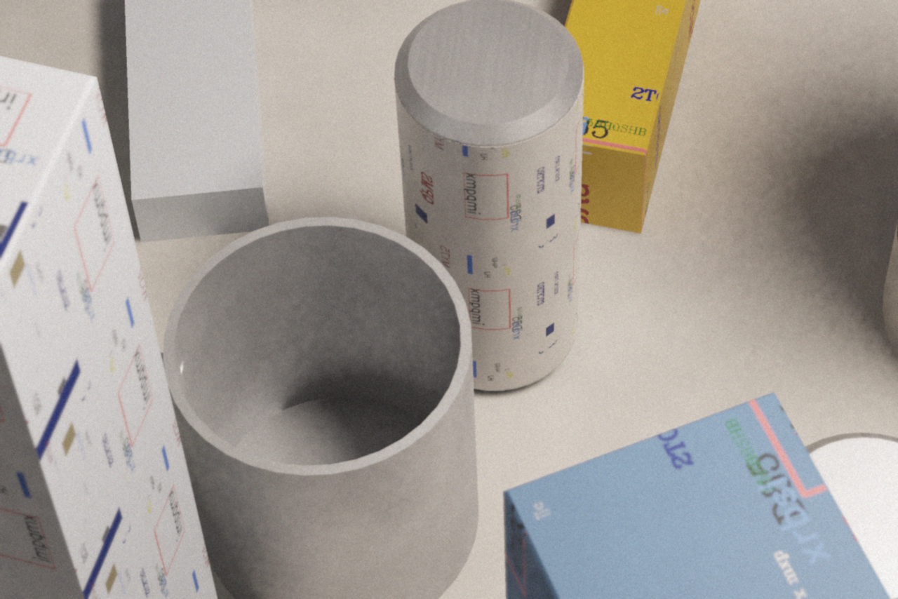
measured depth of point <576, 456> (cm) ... 77.1
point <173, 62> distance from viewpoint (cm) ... 83.6
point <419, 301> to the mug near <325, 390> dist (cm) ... 7.2
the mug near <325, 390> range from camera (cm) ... 77.7
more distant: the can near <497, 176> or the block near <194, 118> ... block
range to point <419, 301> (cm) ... 71.8
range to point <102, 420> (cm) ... 54.7
